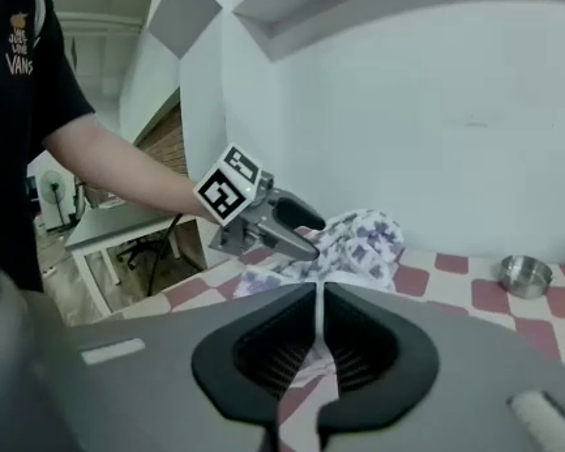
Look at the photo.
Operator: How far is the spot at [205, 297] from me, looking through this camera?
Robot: Around 35.6cm
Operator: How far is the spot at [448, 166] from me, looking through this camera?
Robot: Around 30.3cm
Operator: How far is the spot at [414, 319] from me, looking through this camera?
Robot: Around 6.3cm
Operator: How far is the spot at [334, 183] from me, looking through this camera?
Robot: Around 51.7cm
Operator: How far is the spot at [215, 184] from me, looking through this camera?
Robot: Around 26.1cm
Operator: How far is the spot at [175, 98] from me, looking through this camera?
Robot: Around 104.4cm
